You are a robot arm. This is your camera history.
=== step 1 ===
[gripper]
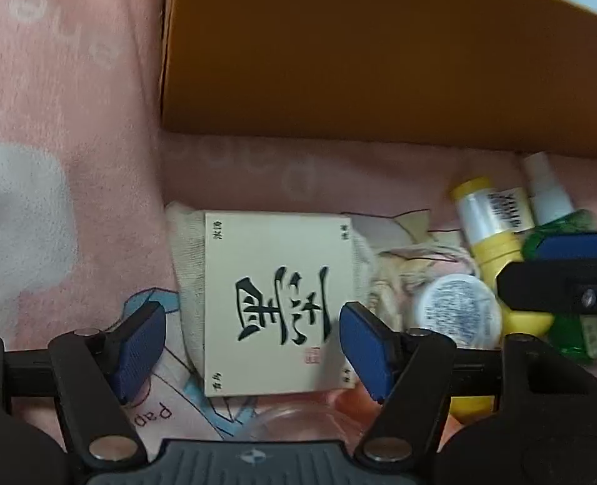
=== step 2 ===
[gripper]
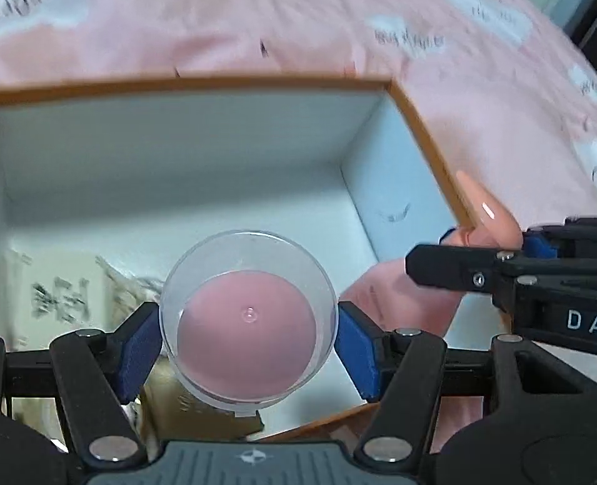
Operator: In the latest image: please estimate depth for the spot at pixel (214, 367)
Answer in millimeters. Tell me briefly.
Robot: Around 134 mm.
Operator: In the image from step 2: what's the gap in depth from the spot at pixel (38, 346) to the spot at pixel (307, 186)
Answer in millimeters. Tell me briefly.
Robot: Looks like 164 mm.
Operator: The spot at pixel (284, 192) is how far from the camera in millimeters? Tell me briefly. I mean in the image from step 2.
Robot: 388 mm or so.
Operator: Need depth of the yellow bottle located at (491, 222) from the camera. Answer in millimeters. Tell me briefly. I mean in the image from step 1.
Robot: Depth: 207 mm.
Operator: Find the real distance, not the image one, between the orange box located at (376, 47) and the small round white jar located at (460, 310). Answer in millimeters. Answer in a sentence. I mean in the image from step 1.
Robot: That's roughly 105 mm.
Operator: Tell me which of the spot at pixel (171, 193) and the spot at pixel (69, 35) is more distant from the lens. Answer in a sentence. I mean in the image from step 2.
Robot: The spot at pixel (69, 35) is deeper.
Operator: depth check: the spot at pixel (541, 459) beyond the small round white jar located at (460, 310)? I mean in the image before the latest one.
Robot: no
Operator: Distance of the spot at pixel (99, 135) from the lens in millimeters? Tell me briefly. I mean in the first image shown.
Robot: Approximately 132 mm.
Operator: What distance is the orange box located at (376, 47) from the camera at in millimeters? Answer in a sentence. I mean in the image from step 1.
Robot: It's 133 mm away.
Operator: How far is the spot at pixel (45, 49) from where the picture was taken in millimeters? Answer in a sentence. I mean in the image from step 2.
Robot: That's 394 mm.
